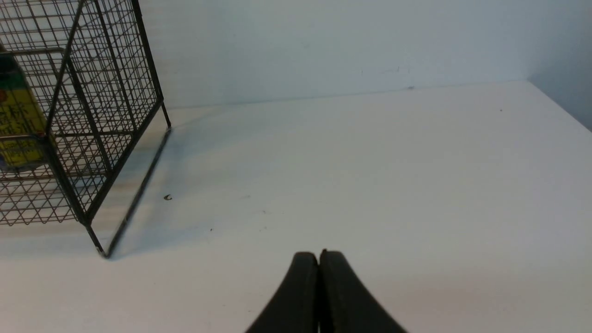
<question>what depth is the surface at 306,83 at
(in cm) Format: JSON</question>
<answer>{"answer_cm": 57.5}</answer>
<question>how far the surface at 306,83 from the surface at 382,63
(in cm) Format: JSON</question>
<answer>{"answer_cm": 10.5}</answer>
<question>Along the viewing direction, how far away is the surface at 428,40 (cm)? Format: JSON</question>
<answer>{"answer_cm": 54.5}</answer>
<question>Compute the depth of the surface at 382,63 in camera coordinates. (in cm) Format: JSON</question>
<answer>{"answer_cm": 56.2}</answer>
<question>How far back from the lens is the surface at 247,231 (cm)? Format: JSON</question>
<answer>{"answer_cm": 36.5}</answer>
